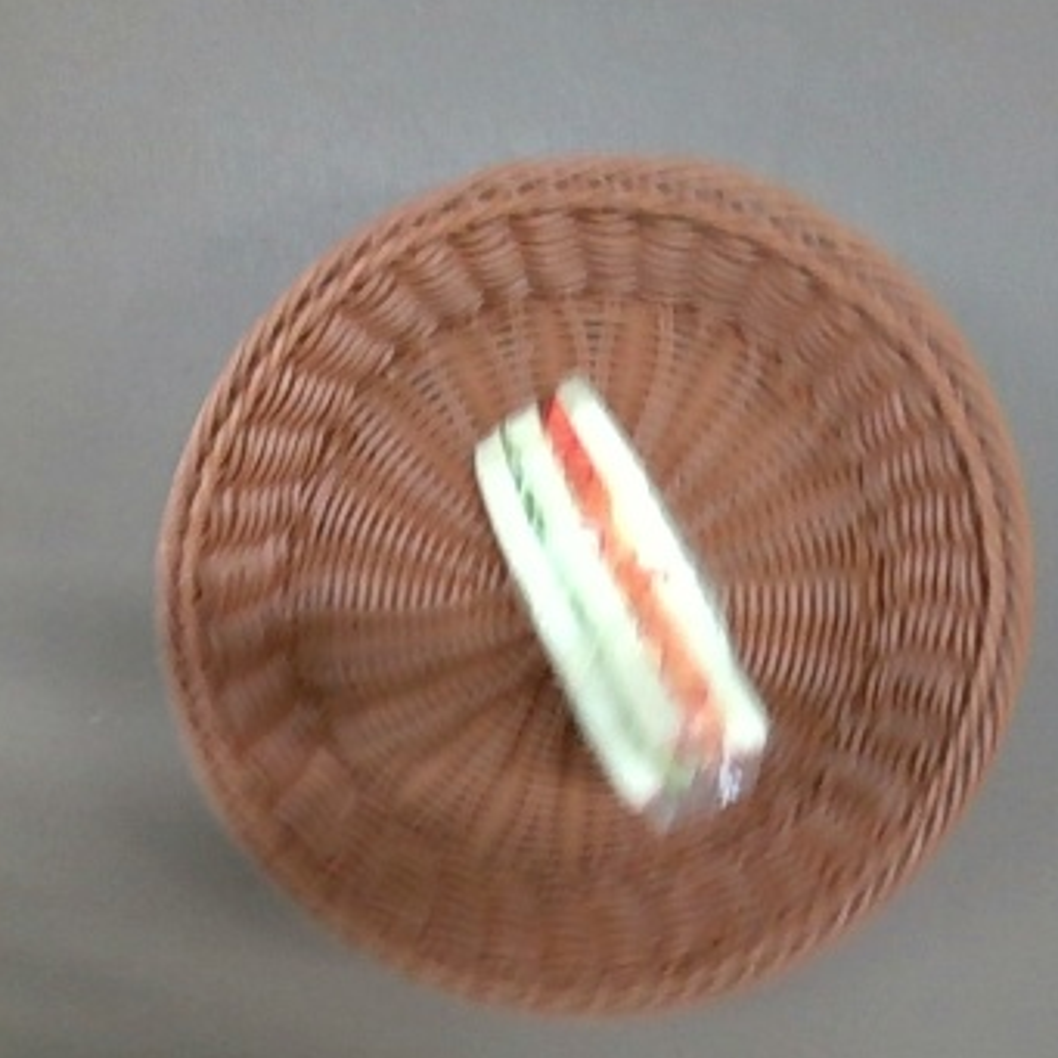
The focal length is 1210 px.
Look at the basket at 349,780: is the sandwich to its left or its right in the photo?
right

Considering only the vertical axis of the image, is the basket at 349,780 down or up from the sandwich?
down

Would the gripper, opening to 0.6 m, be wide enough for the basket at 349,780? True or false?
true

